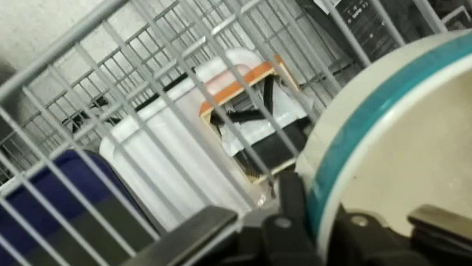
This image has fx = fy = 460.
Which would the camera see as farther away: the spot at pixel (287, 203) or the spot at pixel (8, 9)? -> the spot at pixel (8, 9)
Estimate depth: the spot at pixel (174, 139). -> 69.7 cm
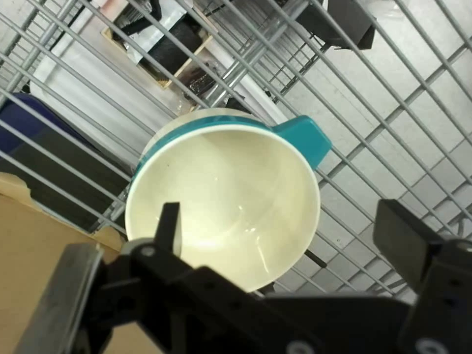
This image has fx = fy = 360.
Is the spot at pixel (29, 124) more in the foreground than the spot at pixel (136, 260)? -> no
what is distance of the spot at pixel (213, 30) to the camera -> 54.8 cm
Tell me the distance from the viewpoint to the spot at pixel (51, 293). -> 9.0 cm
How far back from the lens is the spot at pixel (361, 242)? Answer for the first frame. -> 11.8 cm
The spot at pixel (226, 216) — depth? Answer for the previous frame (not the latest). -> 12.2 cm
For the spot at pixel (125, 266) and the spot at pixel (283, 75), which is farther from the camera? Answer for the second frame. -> the spot at pixel (283, 75)
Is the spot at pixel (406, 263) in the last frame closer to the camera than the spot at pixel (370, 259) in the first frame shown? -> no
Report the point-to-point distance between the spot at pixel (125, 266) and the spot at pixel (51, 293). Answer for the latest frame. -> 2.4 cm
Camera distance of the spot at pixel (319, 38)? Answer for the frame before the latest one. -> 90.9 cm
